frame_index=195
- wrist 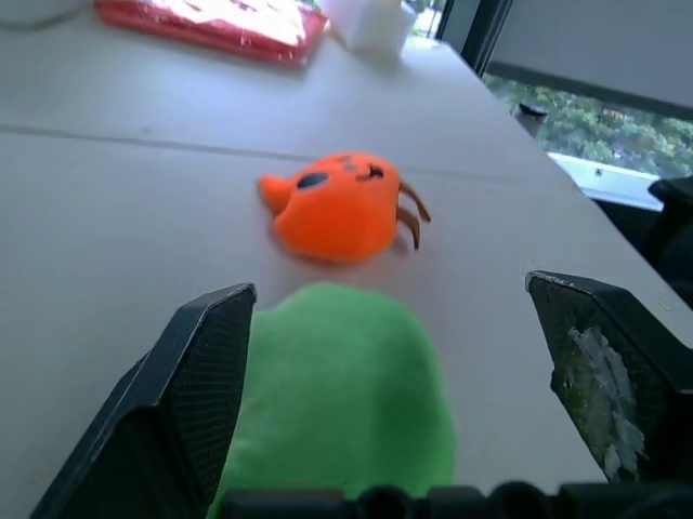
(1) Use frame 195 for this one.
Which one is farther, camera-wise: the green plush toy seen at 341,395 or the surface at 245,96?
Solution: The surface at 245,96.
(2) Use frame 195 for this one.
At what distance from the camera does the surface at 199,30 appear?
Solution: 39.6 centimeters.
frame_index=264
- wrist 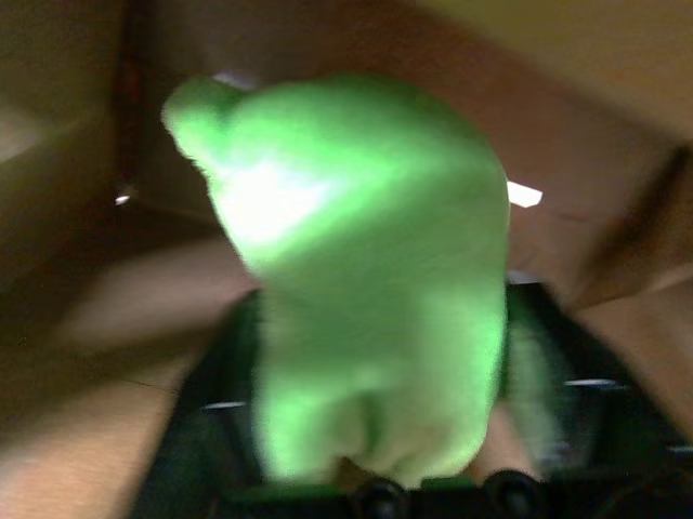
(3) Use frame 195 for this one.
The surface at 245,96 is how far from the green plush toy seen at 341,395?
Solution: 28.2 centimeters.
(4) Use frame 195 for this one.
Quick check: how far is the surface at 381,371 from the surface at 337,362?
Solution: 1.5 centimeters.
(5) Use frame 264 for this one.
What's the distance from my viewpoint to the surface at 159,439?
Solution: 6.4 centimeters.
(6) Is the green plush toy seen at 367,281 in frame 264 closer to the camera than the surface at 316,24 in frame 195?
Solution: Yes.
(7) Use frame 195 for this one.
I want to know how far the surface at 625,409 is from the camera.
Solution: 6.7 centimeters.
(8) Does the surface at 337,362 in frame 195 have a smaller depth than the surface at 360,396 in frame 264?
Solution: No.
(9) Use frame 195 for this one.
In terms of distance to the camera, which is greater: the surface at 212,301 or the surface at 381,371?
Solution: The surface at 381,371.
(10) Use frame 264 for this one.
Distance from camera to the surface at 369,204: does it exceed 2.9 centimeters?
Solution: Yes.
